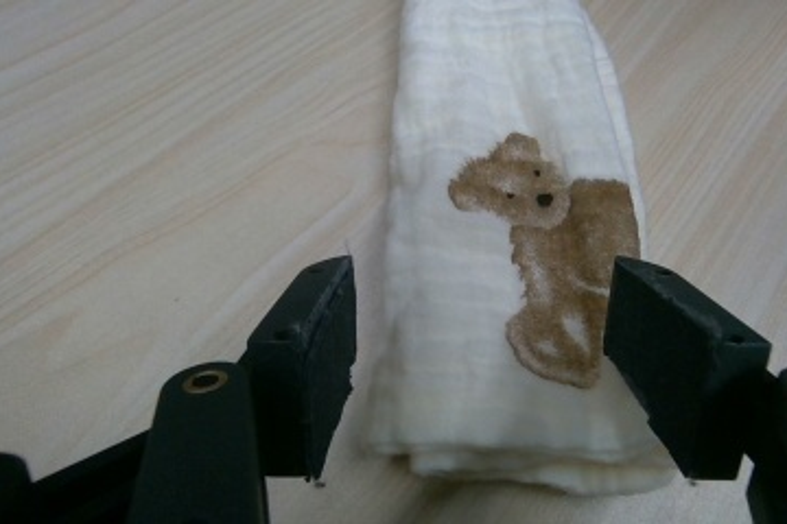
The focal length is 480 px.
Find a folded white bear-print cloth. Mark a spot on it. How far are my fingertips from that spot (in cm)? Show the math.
Where the fingertips would meet: at (482, 293), depth ≈ 11.4 cm
Folded white bear-print cloth: at (492, 271), depth ≈ 13.4 cm
Ahead = object depth - fingertip depth = 13.4 - 11.4 = 2.0 cm
Right of the fingertips ≈ 0.5 cm
Down from the fingertips ≈ -0.5 cm
Distance = sqrt(ahead^2 + right^2 + down^2) = sqrt(2.0^2 + 0.5^2 + (-0.5)^2) = 2.1 cm
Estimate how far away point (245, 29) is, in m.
0.193
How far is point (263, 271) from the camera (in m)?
0.143
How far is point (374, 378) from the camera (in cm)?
12.8
